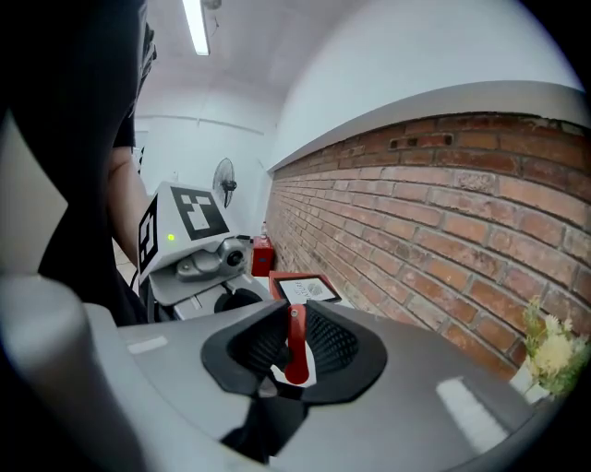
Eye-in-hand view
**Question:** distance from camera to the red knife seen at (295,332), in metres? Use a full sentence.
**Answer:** From the lens, the red knife seen at (295,332) is about 0.102 metres away.

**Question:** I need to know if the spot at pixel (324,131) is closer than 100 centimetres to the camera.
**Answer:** yep

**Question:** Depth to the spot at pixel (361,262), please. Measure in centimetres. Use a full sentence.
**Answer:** Along the camera's viewing axis, the spot at pixel (361,262) is 49.8 centimetres out.

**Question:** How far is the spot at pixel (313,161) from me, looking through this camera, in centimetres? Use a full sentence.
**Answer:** The camera is separated from the spot at pixel (313,161) by 99.3 centimetres.

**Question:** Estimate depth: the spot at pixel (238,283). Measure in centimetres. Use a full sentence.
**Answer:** The spot at pixel (238,283) sits 13.4 centimetres from the camera.

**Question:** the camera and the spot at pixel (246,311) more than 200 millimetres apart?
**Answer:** nope

